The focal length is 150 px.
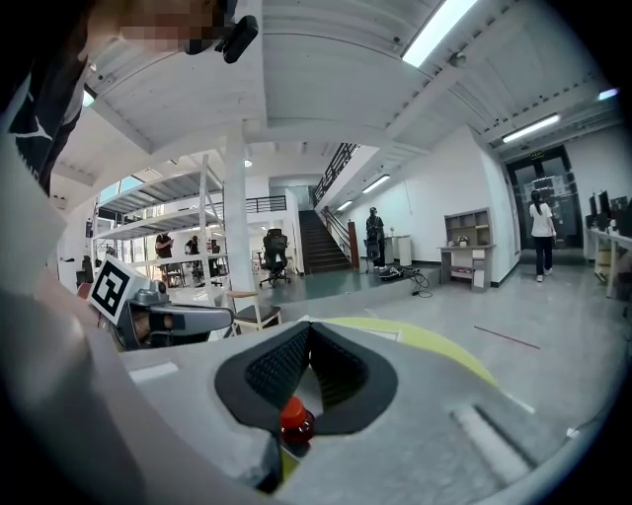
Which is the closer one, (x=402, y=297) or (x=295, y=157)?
(x=402, y=297)

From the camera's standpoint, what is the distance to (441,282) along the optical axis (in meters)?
2.333

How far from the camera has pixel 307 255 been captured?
3.900 meters

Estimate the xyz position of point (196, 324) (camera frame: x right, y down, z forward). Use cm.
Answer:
(-14.9, 9.5, 15.0)

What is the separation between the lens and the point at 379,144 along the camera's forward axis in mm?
2215

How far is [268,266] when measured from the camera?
9.970ft

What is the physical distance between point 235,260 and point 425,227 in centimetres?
378.7

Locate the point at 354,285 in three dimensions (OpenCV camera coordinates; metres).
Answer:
(0.664, 0.600, 2.378)

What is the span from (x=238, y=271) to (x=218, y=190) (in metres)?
1.105

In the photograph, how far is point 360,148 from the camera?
2.883m

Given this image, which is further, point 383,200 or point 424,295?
point 383,200

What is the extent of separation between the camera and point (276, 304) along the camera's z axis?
6.054ft

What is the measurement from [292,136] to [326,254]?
3.171 m

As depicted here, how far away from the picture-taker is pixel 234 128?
1.655 m

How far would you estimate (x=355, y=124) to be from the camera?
2.000m

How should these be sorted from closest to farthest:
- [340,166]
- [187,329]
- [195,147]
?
[187,329]
[195,147]
[340,166]

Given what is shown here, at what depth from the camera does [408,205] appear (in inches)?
133.11

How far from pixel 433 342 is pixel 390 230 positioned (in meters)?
4.216

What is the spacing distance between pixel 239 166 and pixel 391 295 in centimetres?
289.8

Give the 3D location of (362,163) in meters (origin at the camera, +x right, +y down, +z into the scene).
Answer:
(1.094, -1.907, 2.973)

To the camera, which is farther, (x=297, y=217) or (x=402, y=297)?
(x=297, y=217)

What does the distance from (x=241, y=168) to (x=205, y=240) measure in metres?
1.129

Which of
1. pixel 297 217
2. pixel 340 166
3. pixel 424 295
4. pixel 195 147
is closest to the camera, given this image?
pixel 195 147
